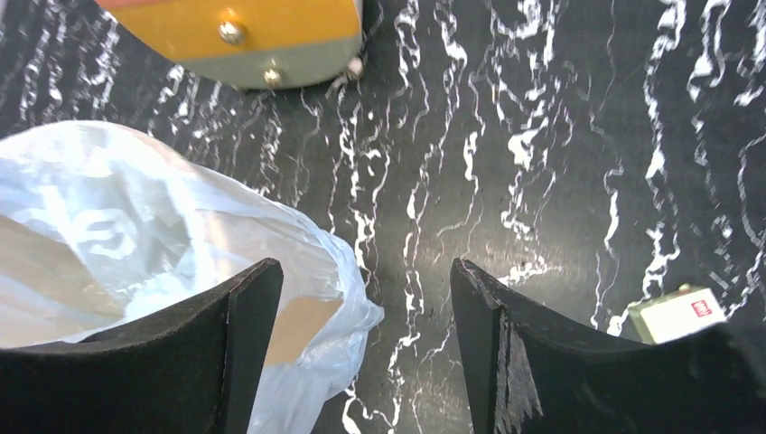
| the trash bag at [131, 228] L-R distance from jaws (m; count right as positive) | -0.160 |
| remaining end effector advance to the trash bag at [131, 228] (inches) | 3.3 |
